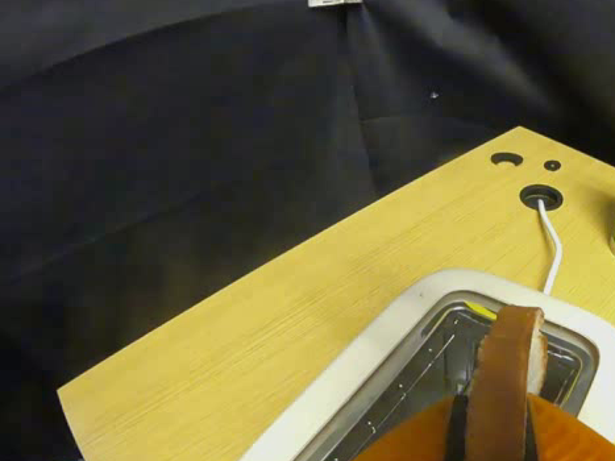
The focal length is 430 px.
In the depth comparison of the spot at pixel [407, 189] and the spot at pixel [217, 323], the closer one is the spot at pixel [217, 323].
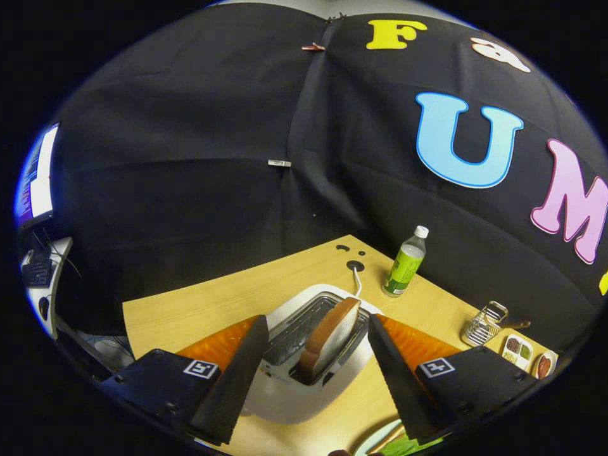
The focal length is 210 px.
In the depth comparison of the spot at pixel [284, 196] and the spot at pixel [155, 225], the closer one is the spot at pixel [155, 225].
